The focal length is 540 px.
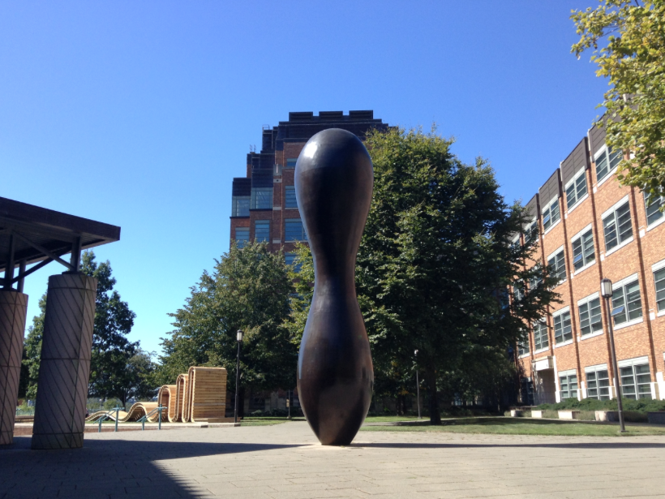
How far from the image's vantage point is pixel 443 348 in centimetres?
1988

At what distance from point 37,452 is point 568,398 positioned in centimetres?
3092

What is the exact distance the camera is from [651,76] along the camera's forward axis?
1225 centimetres

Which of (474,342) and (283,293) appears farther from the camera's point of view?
(283,293)

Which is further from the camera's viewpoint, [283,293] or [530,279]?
[283,293]

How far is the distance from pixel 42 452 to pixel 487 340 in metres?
15.8

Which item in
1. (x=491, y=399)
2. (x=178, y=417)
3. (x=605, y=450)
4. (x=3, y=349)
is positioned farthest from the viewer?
(x=491, y=399)

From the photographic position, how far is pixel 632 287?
27.3 m

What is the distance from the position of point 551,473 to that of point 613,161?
2646 cm

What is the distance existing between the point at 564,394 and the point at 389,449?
31.4m

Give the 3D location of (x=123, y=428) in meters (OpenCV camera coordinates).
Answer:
(-8.68, 7.41, 22.38)

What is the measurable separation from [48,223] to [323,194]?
18.3ft

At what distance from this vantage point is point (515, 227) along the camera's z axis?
852 inches

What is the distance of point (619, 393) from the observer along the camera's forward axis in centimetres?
1518

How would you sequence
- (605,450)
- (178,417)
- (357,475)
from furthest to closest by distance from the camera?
(178,417) → (605,450) → (357,475)

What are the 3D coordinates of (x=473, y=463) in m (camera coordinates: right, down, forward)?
(1.99, 3.02, 7.60)

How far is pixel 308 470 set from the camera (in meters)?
7.00

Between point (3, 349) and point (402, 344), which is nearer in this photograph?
point (3, 349)

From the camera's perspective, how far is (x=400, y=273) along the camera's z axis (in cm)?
1939

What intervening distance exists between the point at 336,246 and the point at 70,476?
5579 mm

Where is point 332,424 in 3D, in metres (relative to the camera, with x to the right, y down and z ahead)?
(-0.01, 3.16, 9.73)

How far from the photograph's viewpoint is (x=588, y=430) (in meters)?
15.5

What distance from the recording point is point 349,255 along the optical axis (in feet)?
33.6
